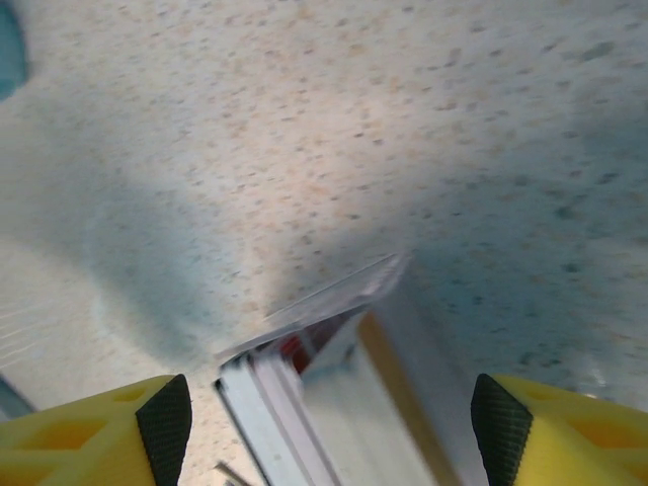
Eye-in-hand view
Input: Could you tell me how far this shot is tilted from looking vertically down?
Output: 38 degrees.
